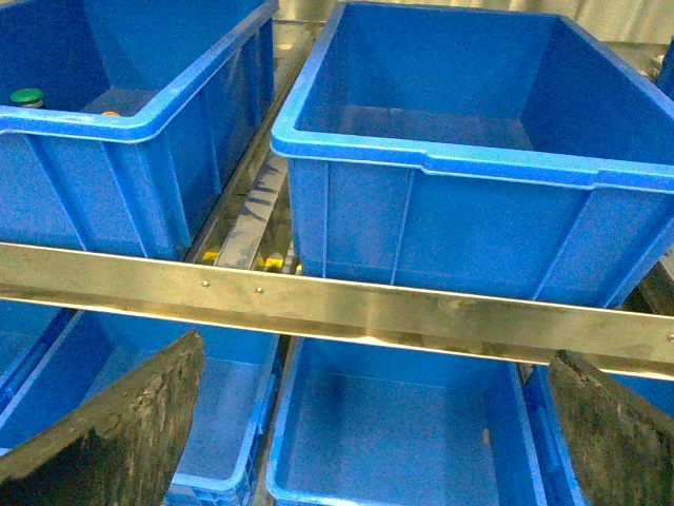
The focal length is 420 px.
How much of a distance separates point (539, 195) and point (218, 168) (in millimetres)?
366

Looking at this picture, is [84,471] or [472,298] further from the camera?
[472,298]

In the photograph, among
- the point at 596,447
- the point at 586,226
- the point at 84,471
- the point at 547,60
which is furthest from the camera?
the point at 547,60

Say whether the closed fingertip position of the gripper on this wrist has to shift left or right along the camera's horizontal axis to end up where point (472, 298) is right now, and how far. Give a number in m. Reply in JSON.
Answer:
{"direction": "right", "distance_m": 0.108}

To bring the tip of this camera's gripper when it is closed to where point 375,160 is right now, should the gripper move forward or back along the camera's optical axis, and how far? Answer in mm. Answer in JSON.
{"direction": "forward", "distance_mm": 209}

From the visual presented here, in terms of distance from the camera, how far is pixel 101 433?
0.221 feet

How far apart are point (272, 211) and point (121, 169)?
179mm

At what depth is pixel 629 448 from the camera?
0.075 meters

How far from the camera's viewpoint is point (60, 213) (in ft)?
1.337

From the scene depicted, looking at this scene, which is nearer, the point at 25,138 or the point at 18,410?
the point at 25,138

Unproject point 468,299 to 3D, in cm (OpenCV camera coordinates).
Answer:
(11.4, 3.6, 36.2)

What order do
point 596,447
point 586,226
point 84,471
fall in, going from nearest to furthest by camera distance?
point 84,471 → point 596,447 → point 586,226

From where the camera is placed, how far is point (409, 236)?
37.3 cm

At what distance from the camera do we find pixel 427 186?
0.330 m

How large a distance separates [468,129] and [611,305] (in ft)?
1.538

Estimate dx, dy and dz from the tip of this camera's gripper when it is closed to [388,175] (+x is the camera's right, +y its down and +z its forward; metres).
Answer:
(0.032, -0.086, 0.226)

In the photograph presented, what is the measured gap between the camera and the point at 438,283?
41.1 cm

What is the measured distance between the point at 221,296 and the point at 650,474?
368 mm

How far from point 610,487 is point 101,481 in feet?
0.296

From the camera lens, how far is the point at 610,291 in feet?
1.274

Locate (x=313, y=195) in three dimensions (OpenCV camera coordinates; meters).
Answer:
(-0.019, -0.053, 0.355)

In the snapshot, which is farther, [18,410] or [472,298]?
[18,410]

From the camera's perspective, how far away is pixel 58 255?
387 millimetres

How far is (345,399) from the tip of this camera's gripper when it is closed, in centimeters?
82.1

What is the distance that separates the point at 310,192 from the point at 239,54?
0.313 m

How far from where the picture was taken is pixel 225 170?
0.549 meters

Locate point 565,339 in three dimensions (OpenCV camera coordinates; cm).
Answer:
(21.0, 7.5, 38.2)
